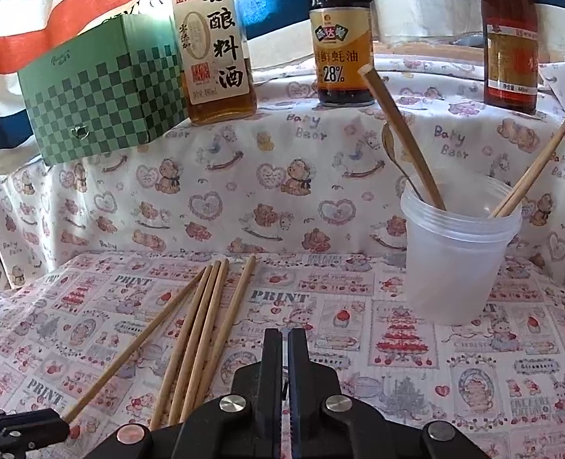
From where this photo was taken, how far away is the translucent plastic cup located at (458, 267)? 20.9 centimeters.
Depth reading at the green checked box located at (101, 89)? 26.8 centimeters.
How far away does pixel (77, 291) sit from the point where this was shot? 34.0 centimeters.
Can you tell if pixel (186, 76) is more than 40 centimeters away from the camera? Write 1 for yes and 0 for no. 0
